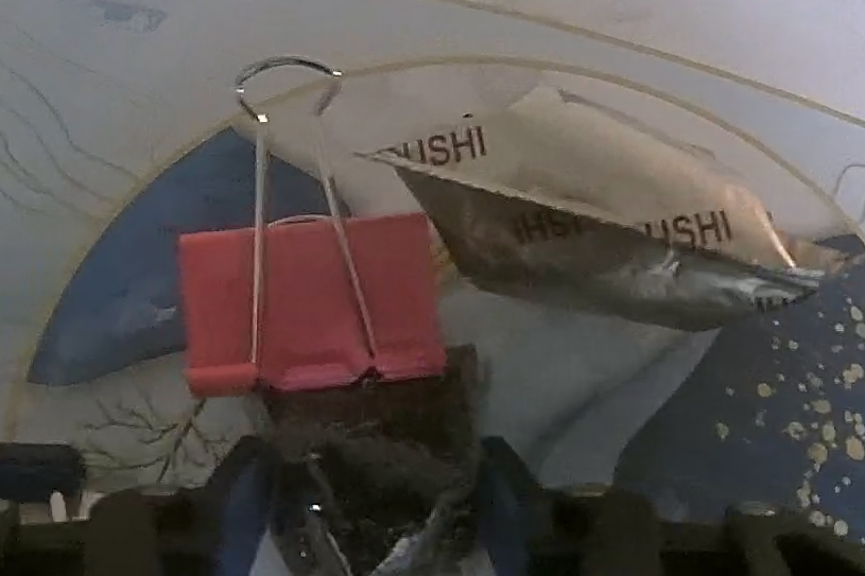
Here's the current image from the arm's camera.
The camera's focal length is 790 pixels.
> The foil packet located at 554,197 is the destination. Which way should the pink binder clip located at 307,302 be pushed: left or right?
Right
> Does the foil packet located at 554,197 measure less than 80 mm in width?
Yes
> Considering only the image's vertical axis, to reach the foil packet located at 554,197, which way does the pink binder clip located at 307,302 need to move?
Up
